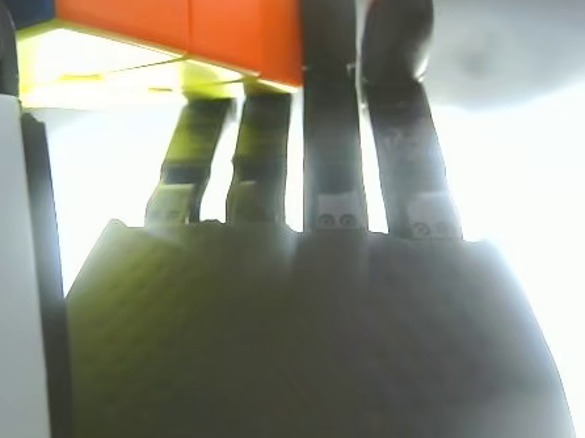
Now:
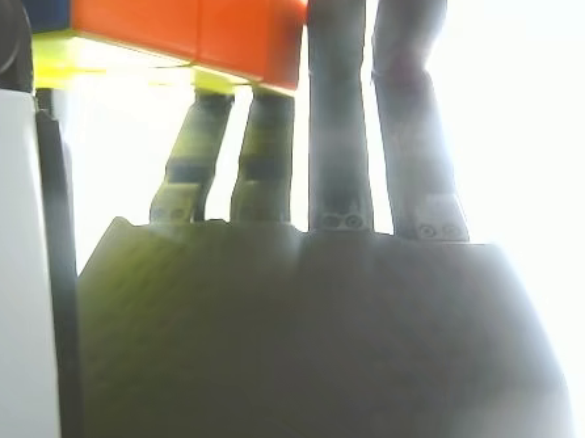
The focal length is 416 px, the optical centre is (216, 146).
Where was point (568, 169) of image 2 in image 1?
[537, 290]
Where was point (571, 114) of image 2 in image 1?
[536, 238]
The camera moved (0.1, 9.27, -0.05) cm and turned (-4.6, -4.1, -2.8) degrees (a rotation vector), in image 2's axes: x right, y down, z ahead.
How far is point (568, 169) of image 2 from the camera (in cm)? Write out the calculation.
Match in image 1: (537, 290)
Lens distortion: too large to triangulate
Depth by eye ≈ 33.8 cm
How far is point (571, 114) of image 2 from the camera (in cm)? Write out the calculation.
Match in image 1: (536, 238)
Lens distortion: too large to triangulate
Depth by eye ≈ 33.1 cm
